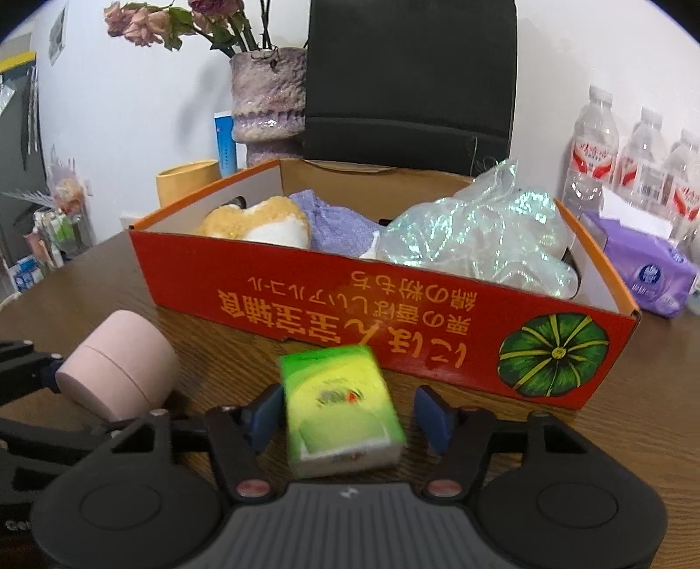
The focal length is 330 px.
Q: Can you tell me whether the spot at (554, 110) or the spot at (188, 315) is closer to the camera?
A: spot at (188, 315)
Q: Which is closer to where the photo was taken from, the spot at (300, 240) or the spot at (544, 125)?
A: spot at (300, 240)
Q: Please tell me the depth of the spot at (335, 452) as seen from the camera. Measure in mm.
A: 113
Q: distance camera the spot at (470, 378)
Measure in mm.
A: 169
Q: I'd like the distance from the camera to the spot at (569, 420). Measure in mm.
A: 152
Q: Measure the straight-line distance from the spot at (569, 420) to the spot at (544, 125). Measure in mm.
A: 385
